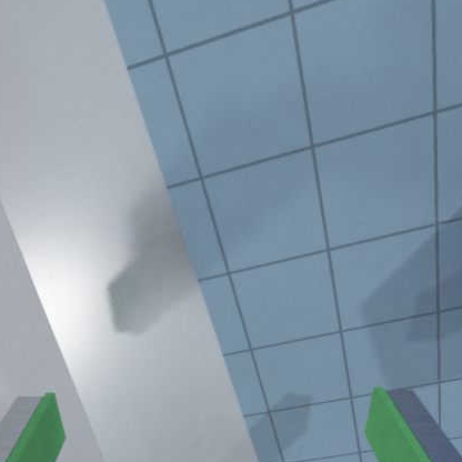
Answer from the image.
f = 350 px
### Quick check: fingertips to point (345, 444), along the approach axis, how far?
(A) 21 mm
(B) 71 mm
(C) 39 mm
A

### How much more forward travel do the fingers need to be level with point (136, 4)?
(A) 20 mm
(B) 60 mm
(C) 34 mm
A

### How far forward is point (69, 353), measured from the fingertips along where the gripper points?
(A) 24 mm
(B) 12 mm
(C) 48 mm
A

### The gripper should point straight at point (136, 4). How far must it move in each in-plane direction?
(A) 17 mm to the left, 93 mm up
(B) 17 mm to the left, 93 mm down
A

